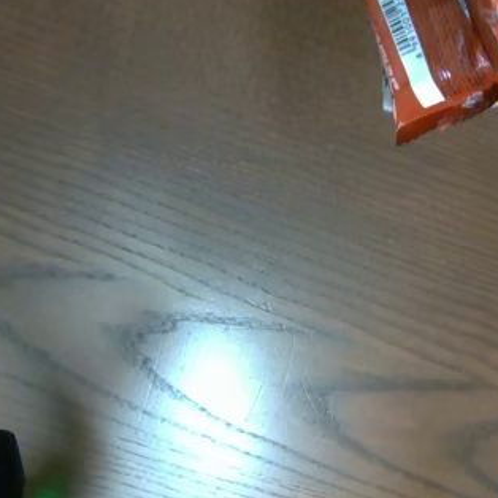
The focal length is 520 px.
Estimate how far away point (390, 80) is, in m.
0.210
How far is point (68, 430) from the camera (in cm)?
30.7
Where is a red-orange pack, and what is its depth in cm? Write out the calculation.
Position in the image: (449, 78)
Edges: (384, 68), (497, 44)
Span in pixels = sqrt((497 - 384)^2 + (68 - 44)^2) = 116 px
Real span: about 4.3 cm
Distance = focal length * real span / span in pixels = 520 * 4.3 / 116 = 19.3 cm
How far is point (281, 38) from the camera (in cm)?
24.1
